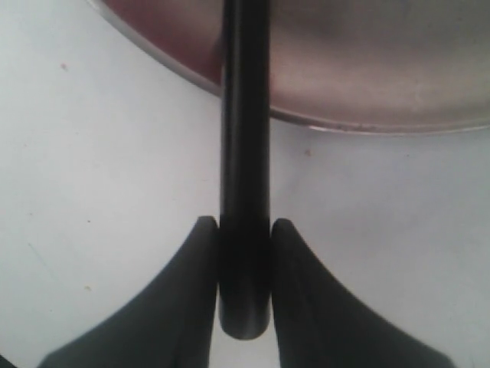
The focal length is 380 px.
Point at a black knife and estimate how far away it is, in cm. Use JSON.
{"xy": [245, 153], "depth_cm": 11.2}
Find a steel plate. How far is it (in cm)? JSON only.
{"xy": [383, 62], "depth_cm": 12.8}
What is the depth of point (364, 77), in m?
0.129
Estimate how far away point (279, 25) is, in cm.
13.0
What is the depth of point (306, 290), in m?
0.078
